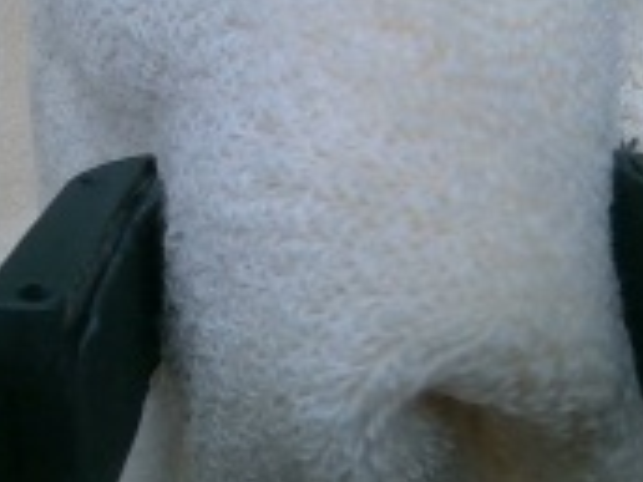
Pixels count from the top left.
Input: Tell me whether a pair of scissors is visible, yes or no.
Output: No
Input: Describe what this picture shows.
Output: A close-up of a pale, fluffy towel-like fabric with a fold near the bottom, sitting between two dark gripper fingers.
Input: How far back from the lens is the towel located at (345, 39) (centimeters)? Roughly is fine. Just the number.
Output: 9
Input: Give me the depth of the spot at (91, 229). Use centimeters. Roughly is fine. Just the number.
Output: 8
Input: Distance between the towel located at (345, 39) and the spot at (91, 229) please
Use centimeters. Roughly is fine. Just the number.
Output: 3
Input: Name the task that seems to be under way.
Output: Handling or folding a cloth
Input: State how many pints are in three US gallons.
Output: 24 pints
